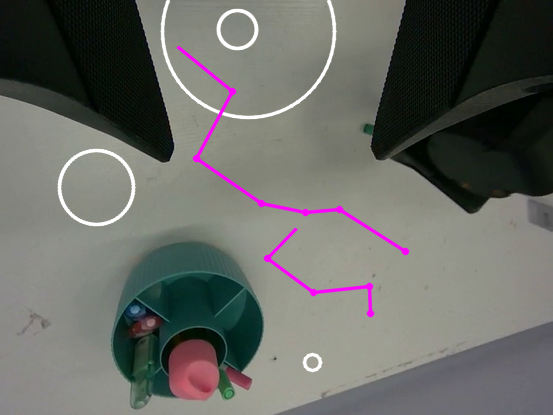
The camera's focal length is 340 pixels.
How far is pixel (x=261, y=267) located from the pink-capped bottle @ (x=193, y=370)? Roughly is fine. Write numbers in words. Eighteen centimetres.
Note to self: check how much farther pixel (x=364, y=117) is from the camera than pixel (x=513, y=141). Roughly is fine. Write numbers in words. Twenty-five centimetres.
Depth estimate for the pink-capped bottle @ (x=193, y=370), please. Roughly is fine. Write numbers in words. Twenty-eight centimetres.
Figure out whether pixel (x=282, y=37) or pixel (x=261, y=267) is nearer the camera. Pixel (x=282, y=37).
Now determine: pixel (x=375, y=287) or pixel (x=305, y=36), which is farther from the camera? Pixel (x=375, y=287).
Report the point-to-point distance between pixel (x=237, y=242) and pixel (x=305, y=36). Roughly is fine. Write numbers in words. Twenty-five centimetres.
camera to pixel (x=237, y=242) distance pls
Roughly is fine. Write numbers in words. Forty-two centimetres.
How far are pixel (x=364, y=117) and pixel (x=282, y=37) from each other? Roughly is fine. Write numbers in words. Fourteen centimetres.
